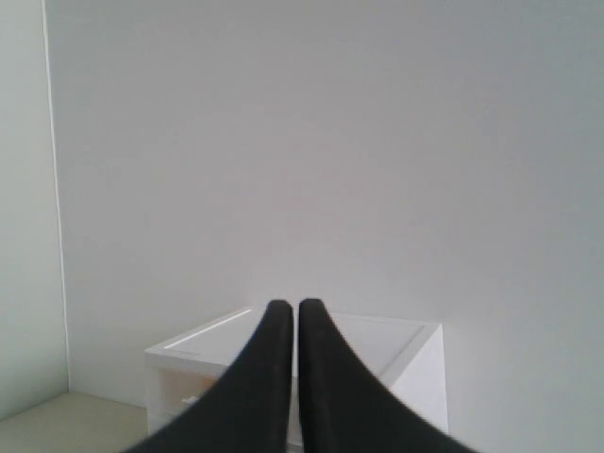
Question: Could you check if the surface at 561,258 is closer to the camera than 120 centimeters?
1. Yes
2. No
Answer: 1. Yes

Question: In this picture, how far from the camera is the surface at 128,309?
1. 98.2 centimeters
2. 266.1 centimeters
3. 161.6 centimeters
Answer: 1. 98.2 centimeters

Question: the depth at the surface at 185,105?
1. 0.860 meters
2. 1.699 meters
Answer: 1. 0.860 meters

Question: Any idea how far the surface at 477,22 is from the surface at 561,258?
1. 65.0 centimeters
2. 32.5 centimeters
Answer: 2. 32.5 centimeters

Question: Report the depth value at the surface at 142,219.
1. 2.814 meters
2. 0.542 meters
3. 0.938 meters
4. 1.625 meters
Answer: 3. 0.938 meters

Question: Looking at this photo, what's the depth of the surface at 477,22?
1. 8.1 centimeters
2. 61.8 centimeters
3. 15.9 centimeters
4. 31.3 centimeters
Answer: 2. 61.8 centimeters

